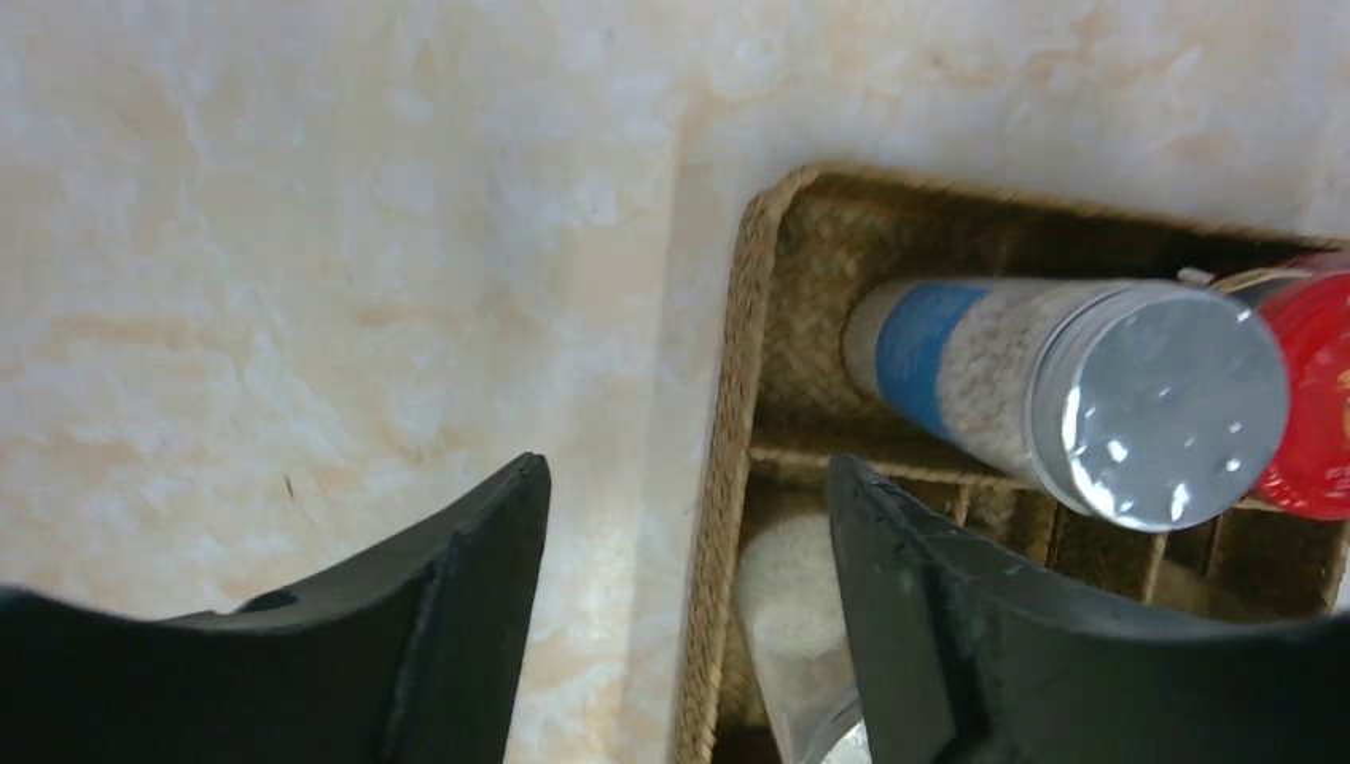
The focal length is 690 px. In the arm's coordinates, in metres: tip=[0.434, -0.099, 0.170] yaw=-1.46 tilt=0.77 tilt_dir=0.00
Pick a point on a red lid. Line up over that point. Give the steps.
Red lid: at (1306, 311)
Where the gripper would land: (648, 390)
Offset right in the picture ≈ 0.157 m
Offset up in the picture ≈ 0.036 m
Picture right, in the arm's axes = (cos(yaw), sin(yaw)) = (cos(-1.46), sin(-1.46)) = (0.111, -0.994)
Picture up, in the arm's axes = (-sin(yaw), cos(yaw)) = (0.994, 0.111)
Move = offset right * picture right + offset up * picture up = 0.157 * (0.111, -0.994) + 0.036 * (0.994, 0.111) = (0.053, -0.152) m
Target = tip + move = (0.434, -0.099) + (0.053, -0.152) = (0.487, -0.251) m
Length of the move = sqrt(0.053^2 + (-0.152)^2) = 0.161 m
Lined up before the move (within 0.02 m)? 0.161 >= 0.02, so no
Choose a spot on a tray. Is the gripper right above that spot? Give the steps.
Tray: at (850, 226)
Where the gripper would land: (648, 390)
Offset right in the picture ≈ 0.086 m
Offset up in the picture ≈ 0.071 m
Picture right, in the arm's axes = (cos(yaw), sin(yaw)) = (cos(-1.46), sin(-1.46)) = (0.111, -0.994)
Picture up, in the arm's axes = (-sin(yaw), cos(yaw)) = (0.994, 0.111)
Move = offset right * picture right + offset up * picture up = 0.086 * (0.111, -0.994) + 0.071 * (0.994, 0.111) = (0.080, -0.078) m
Target = tip + move = (0.434, -0.099) + (0.080, -0.078) = (0.514, -0.177) m
Length of the move = sqrt(0.080^2 + (-0.078)^2) = 0.112 m
Lined up (within 0.02 m)? 0.112 >= 0.02, so no
